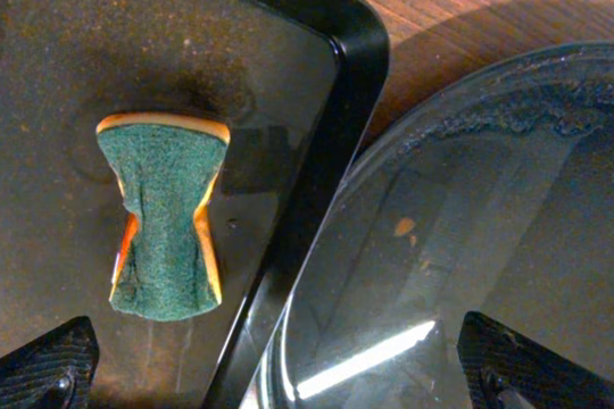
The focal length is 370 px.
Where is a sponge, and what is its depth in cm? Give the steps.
Position in the image: (163, 227)
Edges: (163, 114), (163, 320)
Size in the image = 320 - 114 = 206 px
Physical size ≈ 9.4 cm
Distance from the camera = focal length · physical size / size in the image = 370 · 9.4 / 206 = 16.9 cm
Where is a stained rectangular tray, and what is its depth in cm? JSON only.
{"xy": [18, 205], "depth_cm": 18.0}
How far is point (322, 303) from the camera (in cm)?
22.6
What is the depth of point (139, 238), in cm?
16.3
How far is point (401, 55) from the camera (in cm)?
19.1
